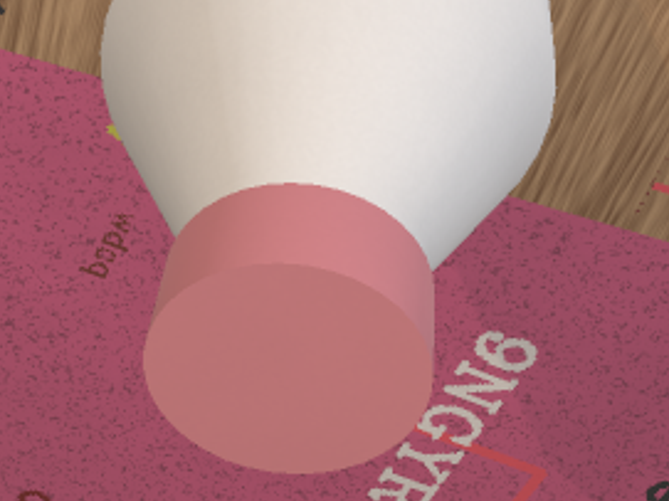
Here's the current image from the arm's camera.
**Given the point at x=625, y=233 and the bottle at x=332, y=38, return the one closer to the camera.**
The bottle at x=332, y=38

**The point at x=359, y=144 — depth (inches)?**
Around 6.2 inches

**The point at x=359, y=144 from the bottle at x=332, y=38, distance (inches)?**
Around 0.5 inches

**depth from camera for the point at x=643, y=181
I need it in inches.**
Around 13.8 inches

